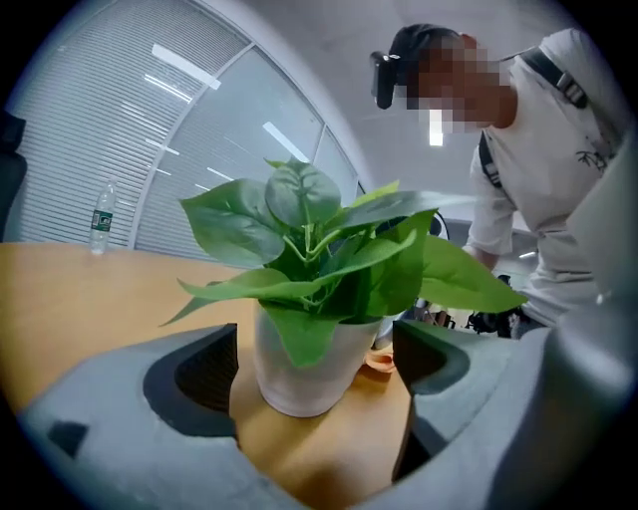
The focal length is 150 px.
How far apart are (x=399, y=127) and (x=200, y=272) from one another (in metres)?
2.810

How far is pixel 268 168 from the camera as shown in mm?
1024

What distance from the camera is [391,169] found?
2.555m

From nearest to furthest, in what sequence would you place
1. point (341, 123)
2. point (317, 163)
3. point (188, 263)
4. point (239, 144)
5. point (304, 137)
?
point (188, 263) < point (239, 144) < point (304, 137) < point (317, 163) < point (341, 123)

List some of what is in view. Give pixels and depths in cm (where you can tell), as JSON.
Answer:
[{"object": "water bottle", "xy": [101, 219]}, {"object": "white flower pot", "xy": [306, 372], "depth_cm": 8.3}]

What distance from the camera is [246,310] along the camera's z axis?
10.56 inches

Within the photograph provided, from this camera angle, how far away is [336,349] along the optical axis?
0.083 metres

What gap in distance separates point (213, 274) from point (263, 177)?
2.727 feet

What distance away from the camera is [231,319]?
216 mm

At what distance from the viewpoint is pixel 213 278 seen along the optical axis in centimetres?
41.6

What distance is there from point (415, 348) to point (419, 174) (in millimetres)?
3276

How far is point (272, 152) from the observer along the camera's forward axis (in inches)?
40.09

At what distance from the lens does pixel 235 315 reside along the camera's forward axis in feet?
0.770

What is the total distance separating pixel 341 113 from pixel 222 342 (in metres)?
2.801

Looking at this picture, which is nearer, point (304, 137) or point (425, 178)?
point (304, 137)

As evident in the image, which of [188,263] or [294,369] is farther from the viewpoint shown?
[188,263]

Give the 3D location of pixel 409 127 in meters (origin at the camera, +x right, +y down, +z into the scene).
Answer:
(1.310, -1.841, 1.628)

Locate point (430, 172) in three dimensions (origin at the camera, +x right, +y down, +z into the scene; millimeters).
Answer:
(2006, -1450, 2189)
